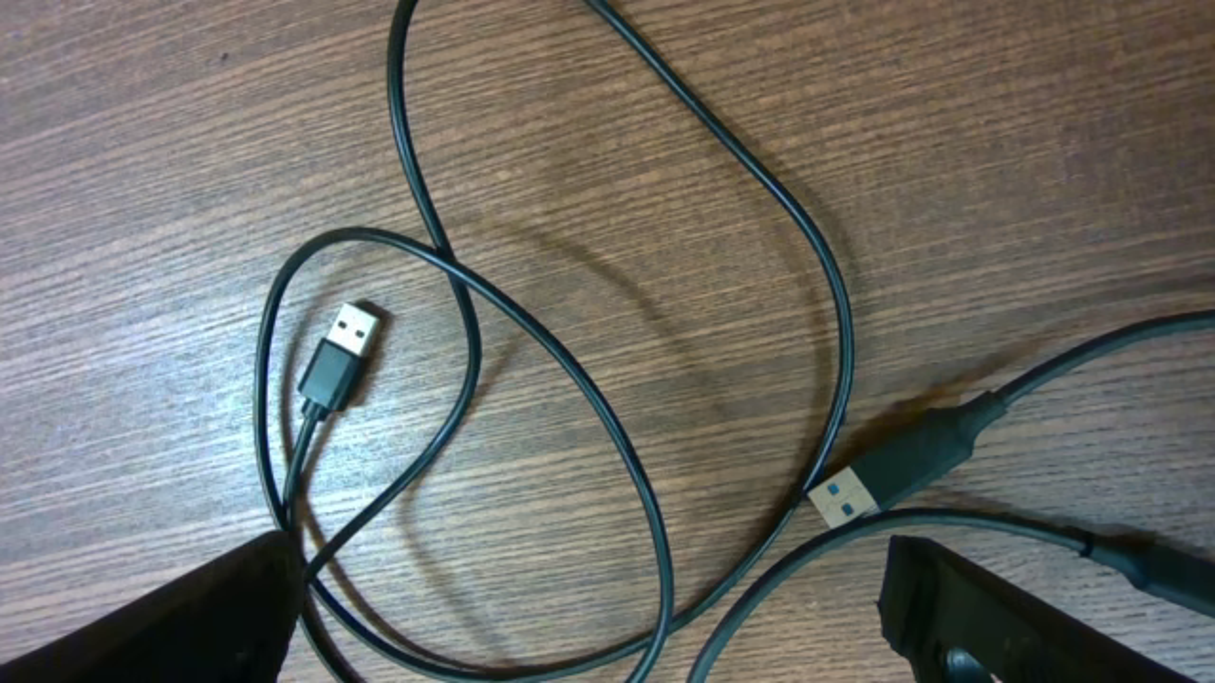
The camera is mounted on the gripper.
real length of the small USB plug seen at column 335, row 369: 3.1 centimeters
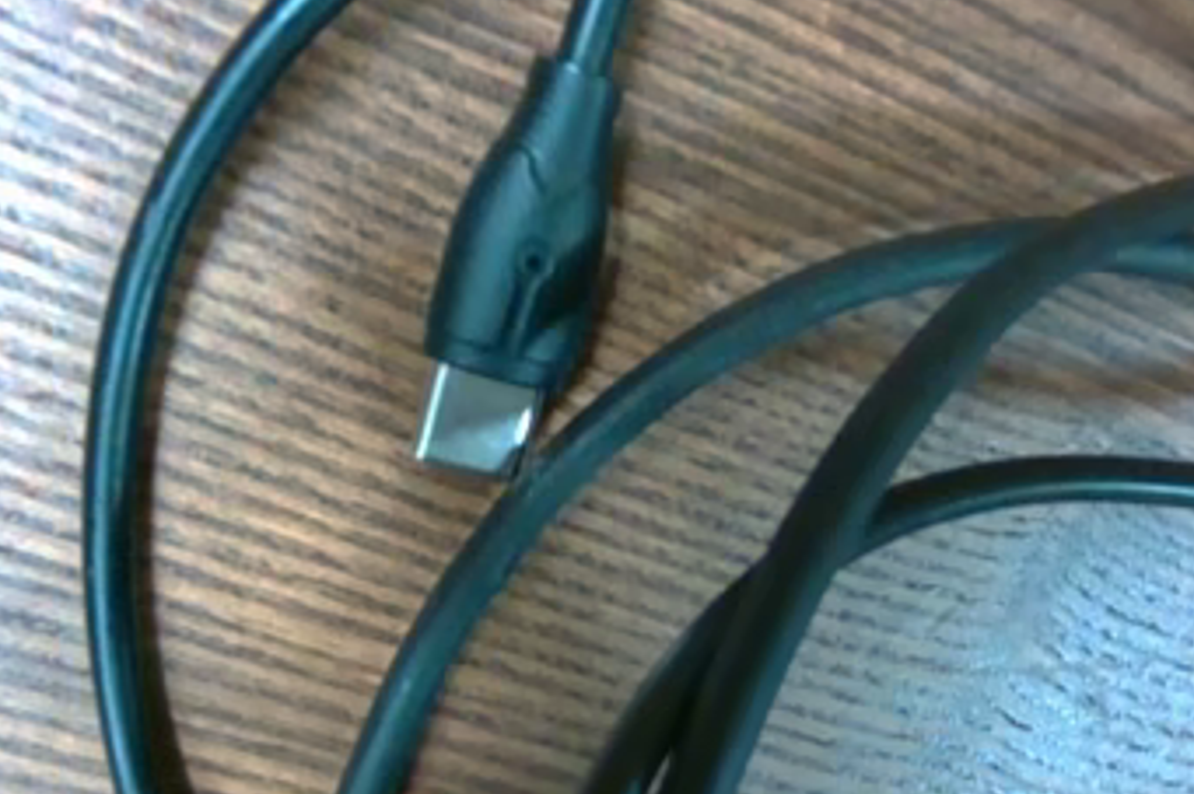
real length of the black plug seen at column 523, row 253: 2.9 centimeters
